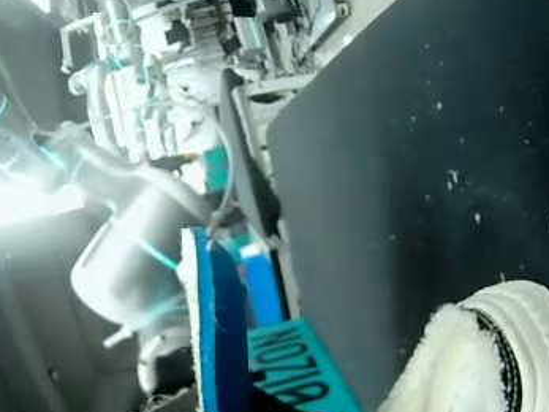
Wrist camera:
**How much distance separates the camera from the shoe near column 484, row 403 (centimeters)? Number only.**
8.4

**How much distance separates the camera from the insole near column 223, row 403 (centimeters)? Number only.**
7.6

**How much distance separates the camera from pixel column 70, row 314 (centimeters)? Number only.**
330.1

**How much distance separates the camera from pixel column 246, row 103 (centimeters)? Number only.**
126.5

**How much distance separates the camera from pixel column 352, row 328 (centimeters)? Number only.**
39.0

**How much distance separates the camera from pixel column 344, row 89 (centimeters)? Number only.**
27.2

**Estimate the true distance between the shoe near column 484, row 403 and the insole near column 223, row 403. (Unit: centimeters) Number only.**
9.0

